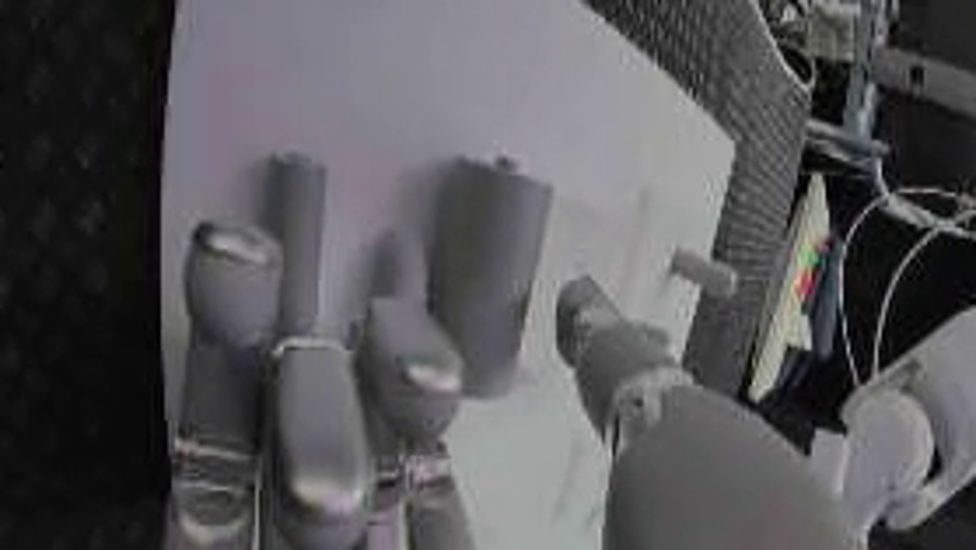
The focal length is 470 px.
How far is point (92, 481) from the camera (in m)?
0.097
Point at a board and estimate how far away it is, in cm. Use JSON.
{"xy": [383, 36], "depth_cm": 11.7}
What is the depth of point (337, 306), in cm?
13.5
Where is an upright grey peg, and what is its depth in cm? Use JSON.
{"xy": [491, 260], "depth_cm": 14.2}
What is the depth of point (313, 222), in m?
0.106
